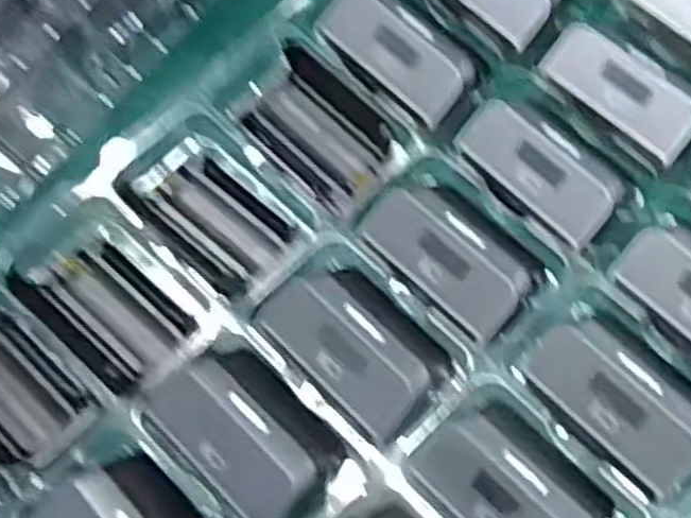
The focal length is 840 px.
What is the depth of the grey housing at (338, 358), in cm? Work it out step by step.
Edge pixels: (286, 281), (422, 412)
Physical span ≈ 7.7 cm
Apparent span = √((422 − 286)² + (412 − 281)²) = 189 px
Distance from the camera = focal length × physical span ÷ apparent span = 840 × 7.7 ÷ 189 = 34.2 cm
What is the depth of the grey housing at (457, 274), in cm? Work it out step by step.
Edge pixels: (379, 195), (512, 320)
Physical span ≈ 7.8 cm
Apparent span = √((512 − 379)² + (320 − 195)²) = 183 px
Distance from the camera = focal length × physical span ÷ apparent span = 840 × 7.8 ÷ 183 = 35.8 cm
